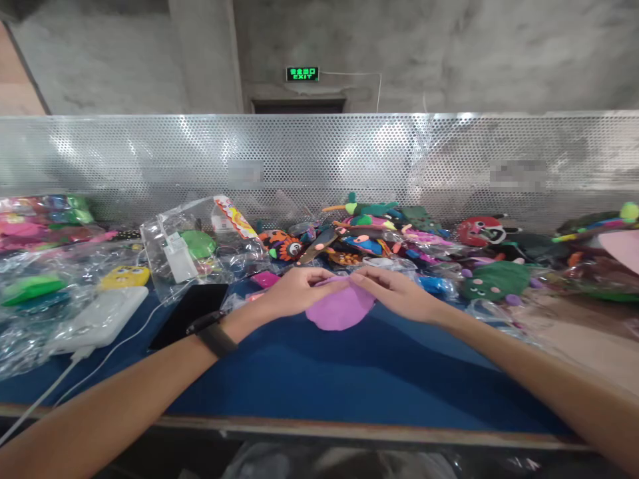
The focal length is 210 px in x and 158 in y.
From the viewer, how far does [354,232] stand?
580mm

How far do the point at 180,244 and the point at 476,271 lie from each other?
25.02 inches

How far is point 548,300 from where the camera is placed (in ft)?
1.48

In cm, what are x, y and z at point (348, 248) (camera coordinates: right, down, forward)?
(8.9, 4.0, 68.7)

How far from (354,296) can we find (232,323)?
0.17 metres

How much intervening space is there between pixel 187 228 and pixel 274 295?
520 mm

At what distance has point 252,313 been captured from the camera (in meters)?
0.25

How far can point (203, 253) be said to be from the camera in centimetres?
52.3

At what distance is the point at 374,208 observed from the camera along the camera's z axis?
0.59 meters

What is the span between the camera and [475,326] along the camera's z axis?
0.26 m

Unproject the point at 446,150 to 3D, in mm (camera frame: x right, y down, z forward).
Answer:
(353, -331, 626)

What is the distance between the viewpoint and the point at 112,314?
0.28m

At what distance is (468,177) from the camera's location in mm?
662

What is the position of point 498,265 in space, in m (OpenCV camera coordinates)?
(0.364, 0.072, 0.466)

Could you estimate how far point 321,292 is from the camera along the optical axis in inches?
11.68
